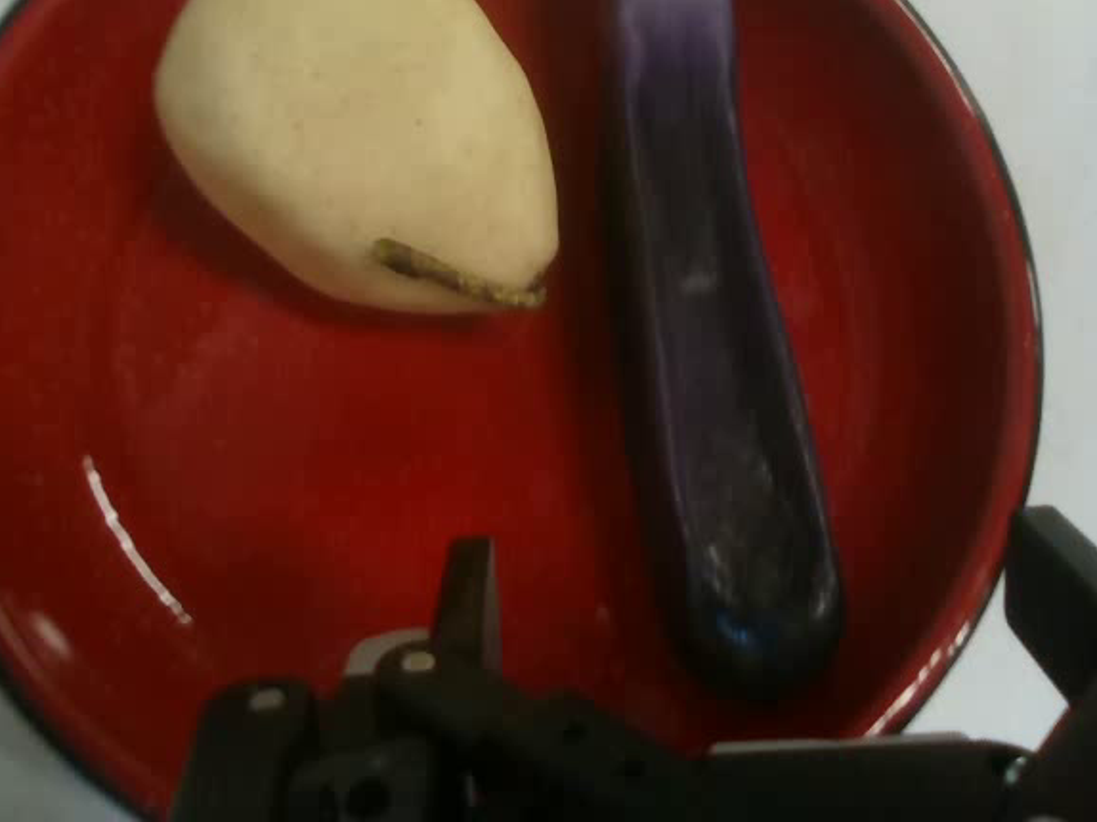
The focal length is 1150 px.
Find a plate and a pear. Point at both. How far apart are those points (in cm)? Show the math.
Plate: pixel (39, 480), depth ~ 25.0 cm
Pear: pixel (364, 117), depth ~ 22.9 cm
Gap across the image ~ 10.4 cm
Depth gap = 25.0 - 22.9 = 2.1 cm
Total distance = sqrt(gap across the image**2 + depth gap**2) = sqrt(10.4**2 + 2.1**2) = 10.6 cm
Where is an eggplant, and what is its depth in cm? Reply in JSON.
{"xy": [715, 385], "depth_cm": 25.7}
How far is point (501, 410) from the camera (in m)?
0.284
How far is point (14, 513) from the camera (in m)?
0.241
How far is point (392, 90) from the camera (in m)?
0.231
